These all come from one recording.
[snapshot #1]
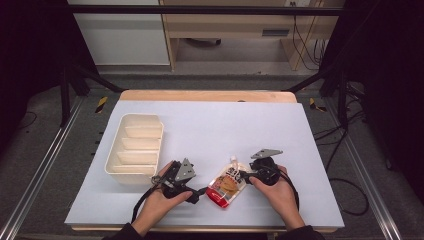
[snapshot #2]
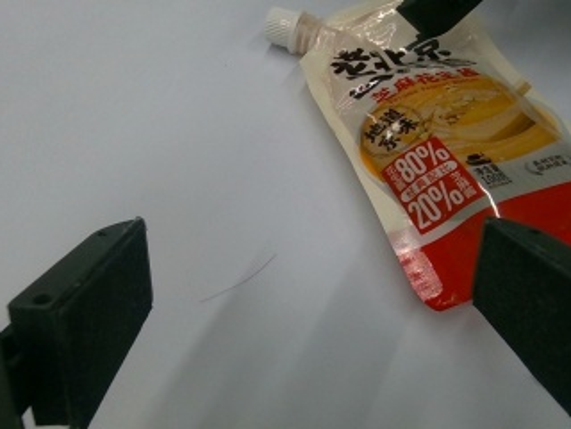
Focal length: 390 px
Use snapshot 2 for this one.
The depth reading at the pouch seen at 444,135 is 13.4cm.
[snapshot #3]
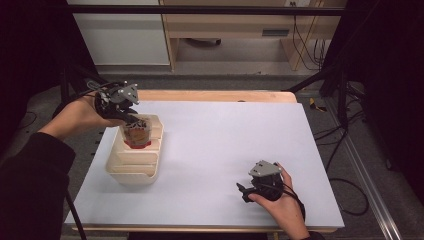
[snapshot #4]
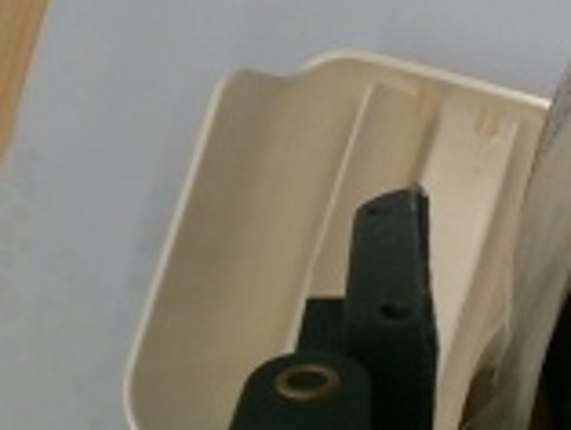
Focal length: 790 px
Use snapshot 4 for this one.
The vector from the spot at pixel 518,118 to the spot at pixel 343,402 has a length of 23.2cm.
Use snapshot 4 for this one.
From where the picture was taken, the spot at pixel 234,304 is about 27.7cm away.
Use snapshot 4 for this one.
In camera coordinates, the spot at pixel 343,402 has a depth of 7.1cm.
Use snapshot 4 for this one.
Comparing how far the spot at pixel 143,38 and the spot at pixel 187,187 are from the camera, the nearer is the spot at pixel 187,187.
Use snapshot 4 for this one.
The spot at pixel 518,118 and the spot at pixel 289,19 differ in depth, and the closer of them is the spot at pixel 518,118.
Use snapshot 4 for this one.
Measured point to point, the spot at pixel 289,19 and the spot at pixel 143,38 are 7.1cm apart.
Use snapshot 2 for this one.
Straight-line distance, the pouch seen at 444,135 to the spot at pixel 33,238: 15.9cm.
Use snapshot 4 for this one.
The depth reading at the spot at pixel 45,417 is 37.7cm.
